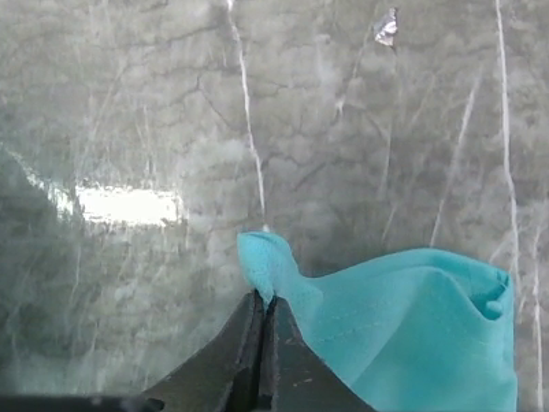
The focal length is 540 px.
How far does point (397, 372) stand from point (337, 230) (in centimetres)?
5.9

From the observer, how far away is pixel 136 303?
0.192 m

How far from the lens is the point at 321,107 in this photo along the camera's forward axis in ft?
0.653

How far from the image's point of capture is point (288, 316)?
0.406 feet

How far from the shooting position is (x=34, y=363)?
0.620 feet

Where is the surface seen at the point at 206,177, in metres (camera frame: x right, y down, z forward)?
(-0.024, -0.010, 0.195)

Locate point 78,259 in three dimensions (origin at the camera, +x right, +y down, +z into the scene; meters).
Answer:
(-0.069, 0.019, 0.190)

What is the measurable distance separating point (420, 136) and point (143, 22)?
108 millimetres

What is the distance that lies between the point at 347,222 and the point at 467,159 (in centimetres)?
5.3

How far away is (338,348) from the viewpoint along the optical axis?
0.636ft

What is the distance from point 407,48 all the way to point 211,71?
0.073 metres

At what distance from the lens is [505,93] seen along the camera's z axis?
0.677ft

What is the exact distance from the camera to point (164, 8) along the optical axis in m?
0.193

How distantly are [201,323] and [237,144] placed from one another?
0.067 metres

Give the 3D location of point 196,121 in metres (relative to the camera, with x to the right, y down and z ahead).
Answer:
(-0.028, -0.030, 0.194)

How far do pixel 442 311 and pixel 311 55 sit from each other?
0.106m

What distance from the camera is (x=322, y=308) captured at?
193 millimetres

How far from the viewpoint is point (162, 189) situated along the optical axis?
19.3cm
